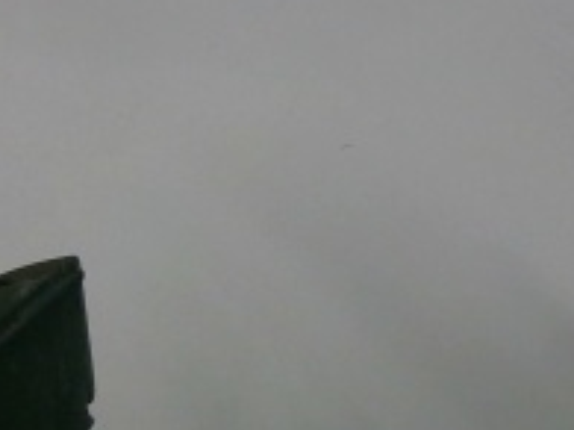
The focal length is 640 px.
Question: Which sits closer to the camera, pixel (481, 363) or pixel (257, 54), in this frame?
Answer: pixel (481, 363)

Question: Given pixel (557, 419) and pixel (36, 128), return the one closer to the camera.
Answer: pixel (557, 419)

Question: Pixel (531, 357) — depth? A rough figure will do.
Answer: about 15 centimeters

Question: How far does the camera sit from pixel (469, 75)? A rough figure will do.
Answer: about 21 centimeters

Question: What depth would a depth sensor at the camera report for pixel (119, 381)? A rough figure will do.
Answer: about 16 centimeters

Question: Give the 3D distance separating pixel (531, 357) and pixel (257, 54). A rough figure will do.
Answer: about 13 centimeters

Question: What's the distance between pixel (469, 75) and pixel (36, 128)? A rough figure will do.
Answer: about 14 centimeters

